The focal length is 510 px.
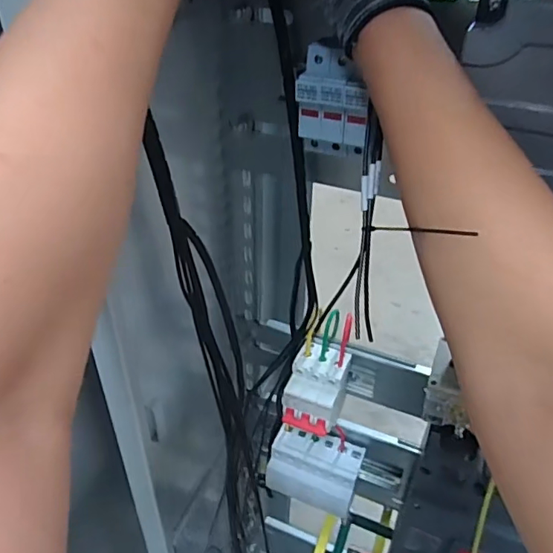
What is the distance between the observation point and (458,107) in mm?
268

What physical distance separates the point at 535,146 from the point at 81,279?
27.2 centimetres

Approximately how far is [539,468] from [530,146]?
7.61 inches

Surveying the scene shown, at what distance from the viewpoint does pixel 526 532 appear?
8.64 inches

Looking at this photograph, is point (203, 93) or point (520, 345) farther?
point (203, 93)

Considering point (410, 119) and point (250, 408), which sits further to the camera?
point (250, 408)

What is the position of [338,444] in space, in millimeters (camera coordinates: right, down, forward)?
(78, 210, 637)

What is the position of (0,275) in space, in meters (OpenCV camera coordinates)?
(-0.086, 0.000, 0.158)

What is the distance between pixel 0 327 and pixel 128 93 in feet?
0.35

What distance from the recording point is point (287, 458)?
631 millimetres

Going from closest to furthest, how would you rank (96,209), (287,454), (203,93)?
(96,209) < (203,93) < (287,454)

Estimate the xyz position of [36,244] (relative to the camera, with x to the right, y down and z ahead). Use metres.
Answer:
(-0.080, -0.011, 0.170)

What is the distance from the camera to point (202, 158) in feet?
1.62

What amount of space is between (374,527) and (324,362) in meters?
0.40

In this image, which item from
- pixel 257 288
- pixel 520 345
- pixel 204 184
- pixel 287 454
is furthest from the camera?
pixel 287 454

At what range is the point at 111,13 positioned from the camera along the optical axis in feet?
0.65

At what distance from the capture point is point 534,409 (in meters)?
0.22

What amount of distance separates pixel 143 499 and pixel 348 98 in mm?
409

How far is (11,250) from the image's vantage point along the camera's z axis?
161 millimetres

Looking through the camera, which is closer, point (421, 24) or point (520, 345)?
point (520, 345)

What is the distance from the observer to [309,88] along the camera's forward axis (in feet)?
1.15

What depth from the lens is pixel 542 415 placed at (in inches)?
8.57

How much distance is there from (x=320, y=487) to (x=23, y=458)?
0.51 metres
